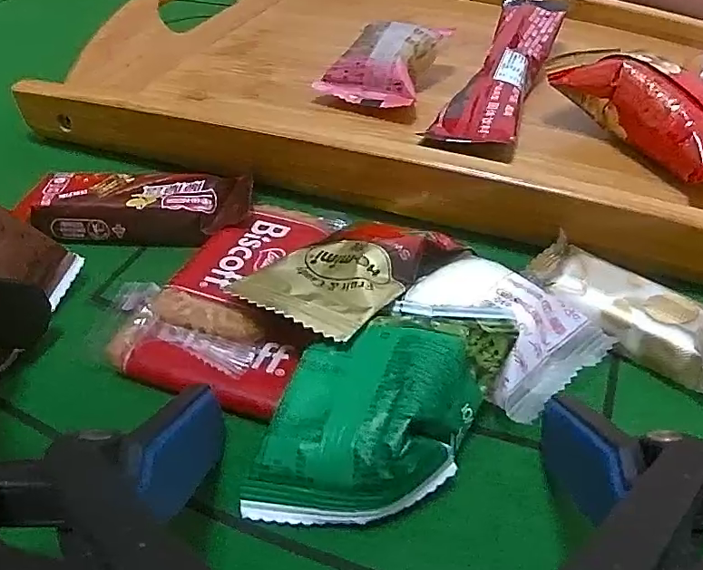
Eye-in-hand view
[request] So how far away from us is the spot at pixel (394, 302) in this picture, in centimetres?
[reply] That's 17.8 cm.
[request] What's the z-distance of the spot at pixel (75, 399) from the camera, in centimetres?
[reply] About 17.3 cm.
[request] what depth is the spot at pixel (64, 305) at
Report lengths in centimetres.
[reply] Somewhere near 20.1 cm.
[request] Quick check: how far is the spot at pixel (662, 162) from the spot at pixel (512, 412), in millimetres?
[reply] 137 mm or so.
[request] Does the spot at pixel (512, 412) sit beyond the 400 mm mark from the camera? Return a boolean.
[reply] False
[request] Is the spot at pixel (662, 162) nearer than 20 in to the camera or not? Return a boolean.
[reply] True
